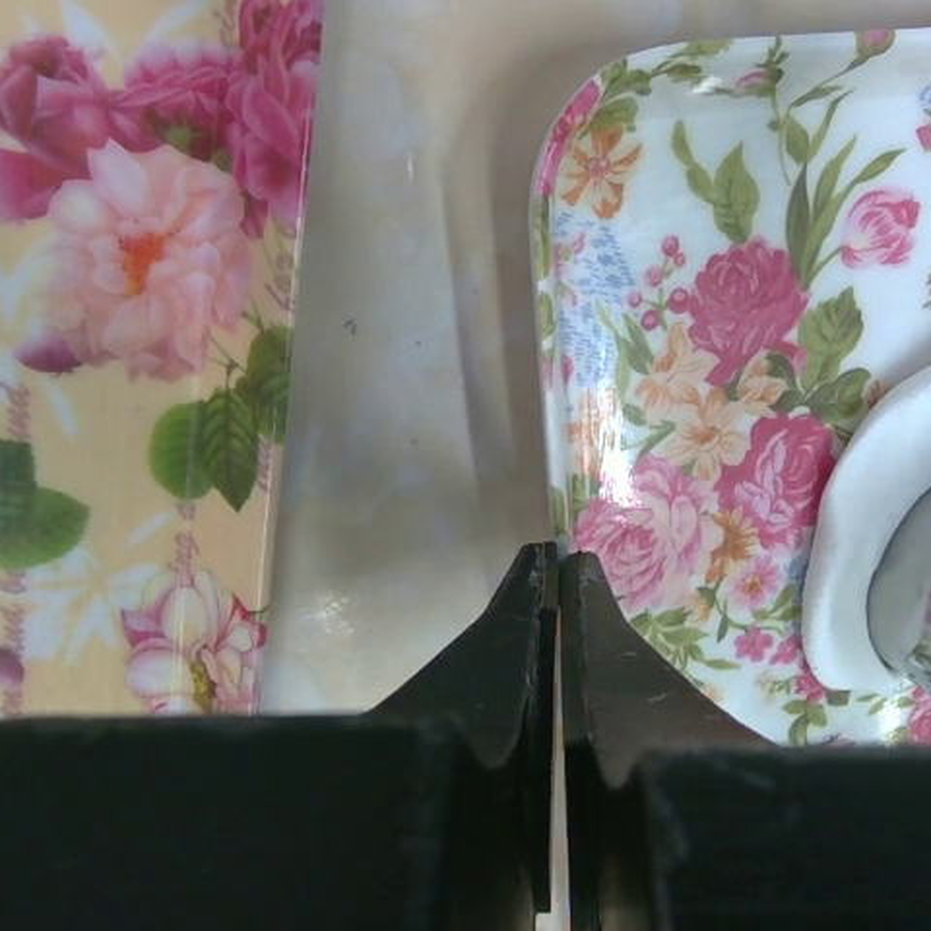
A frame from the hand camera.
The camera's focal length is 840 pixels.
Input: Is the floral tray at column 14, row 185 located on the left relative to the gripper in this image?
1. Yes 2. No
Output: 1
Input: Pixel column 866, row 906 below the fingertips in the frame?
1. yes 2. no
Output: 1
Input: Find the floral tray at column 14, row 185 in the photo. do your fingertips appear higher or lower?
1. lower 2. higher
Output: 1
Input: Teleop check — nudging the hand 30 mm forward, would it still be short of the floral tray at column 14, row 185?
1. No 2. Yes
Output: 1
